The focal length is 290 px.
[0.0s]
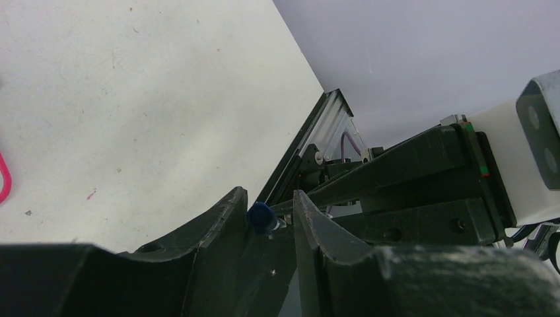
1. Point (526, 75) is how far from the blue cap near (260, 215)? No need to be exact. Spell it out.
Six hundred eighty-four millimetres.
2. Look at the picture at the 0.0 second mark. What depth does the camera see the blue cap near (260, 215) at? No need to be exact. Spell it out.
One hundred thirty-four millimetres.
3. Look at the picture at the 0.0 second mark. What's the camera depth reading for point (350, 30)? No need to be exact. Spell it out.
Six hundred thirty-six millimetres.
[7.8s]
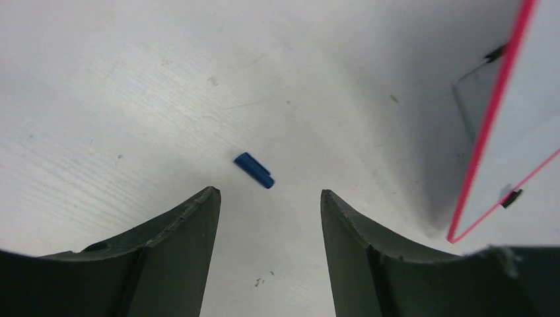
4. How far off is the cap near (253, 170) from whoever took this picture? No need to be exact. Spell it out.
Two hundred sixty-three millimetres.
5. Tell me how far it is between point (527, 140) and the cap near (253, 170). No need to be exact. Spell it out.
Two hundred sixty-three millimetres.
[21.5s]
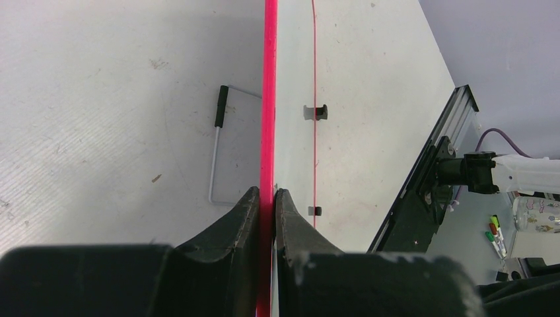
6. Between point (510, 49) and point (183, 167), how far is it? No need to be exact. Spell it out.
Seven hundred ninety-seven millimetres.
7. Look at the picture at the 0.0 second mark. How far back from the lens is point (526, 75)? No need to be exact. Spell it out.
Five hundred fifty-nine millimetres.
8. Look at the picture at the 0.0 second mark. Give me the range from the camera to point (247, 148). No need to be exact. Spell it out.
Five hundred five millimetres.
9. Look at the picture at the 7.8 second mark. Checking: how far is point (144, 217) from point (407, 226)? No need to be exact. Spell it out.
Two hundred eighty-one millimetres.
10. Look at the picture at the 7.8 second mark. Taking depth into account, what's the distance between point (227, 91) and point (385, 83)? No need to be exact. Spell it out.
One hundred seventy-one millimetres.
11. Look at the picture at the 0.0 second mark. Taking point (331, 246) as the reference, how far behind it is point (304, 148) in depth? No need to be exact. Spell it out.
Five hundred forty-seven millimetres.
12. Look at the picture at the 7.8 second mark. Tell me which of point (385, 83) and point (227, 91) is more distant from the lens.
Point (385, 83).
